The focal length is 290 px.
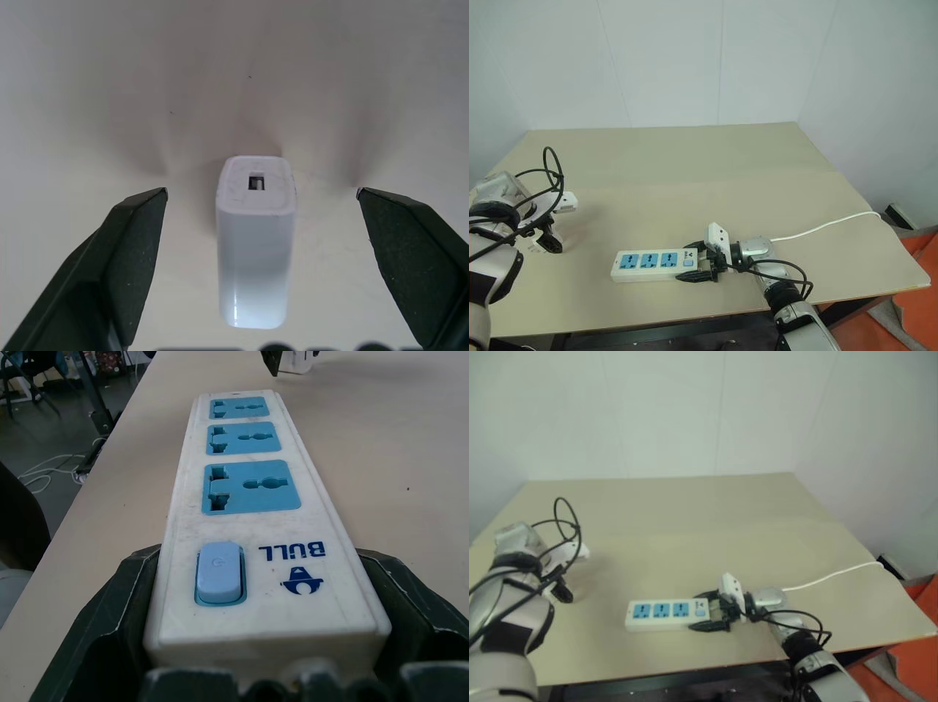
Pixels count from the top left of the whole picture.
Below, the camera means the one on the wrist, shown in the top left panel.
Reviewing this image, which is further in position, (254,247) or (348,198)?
(348,198)

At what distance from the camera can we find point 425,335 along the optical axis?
0.068 metres

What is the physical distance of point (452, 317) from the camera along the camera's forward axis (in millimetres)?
60

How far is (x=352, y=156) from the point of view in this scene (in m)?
0.106

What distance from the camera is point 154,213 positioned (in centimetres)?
9.2

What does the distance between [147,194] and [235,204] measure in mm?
30

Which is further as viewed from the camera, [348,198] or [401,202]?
[348,198]

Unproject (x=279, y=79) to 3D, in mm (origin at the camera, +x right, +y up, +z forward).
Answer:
(15, 32, 94)

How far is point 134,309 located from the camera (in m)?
0.073

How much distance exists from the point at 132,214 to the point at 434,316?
0.247 feet

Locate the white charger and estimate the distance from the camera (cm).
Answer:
(255, 241), 8.2 cm

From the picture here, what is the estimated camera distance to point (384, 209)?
3.37 inches

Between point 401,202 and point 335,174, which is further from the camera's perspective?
point 335,174

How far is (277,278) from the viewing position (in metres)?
0.087

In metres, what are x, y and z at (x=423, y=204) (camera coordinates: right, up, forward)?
(0.050, -0.008, 0.076)

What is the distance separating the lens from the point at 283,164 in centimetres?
9.4

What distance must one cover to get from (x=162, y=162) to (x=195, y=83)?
1.30 inches
